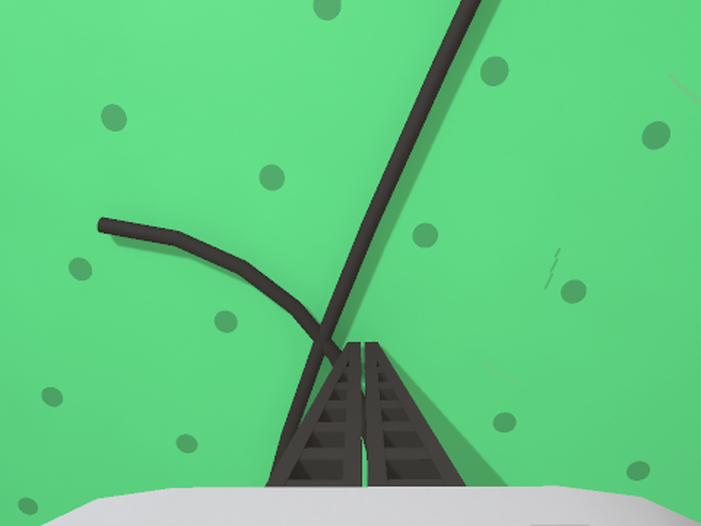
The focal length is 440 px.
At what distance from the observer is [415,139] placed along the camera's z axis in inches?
4.55

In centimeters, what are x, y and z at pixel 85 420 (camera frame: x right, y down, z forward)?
(-8.7, 5.2, 14.6)

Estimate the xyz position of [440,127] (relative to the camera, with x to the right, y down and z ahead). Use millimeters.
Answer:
(25, -37, 118)

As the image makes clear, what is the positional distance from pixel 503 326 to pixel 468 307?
12 mm

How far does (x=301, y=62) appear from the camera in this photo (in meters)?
0.116

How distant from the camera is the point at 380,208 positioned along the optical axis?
0.393 feet

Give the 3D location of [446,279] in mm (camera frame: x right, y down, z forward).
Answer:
(28, 5, 128)

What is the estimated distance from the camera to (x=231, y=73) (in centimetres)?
11.8

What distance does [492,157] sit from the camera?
0.119 metres

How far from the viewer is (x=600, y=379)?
0.133m

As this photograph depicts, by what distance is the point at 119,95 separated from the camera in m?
0.120

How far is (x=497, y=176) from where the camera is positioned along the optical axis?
0.121 m

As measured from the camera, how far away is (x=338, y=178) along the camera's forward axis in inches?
4.84
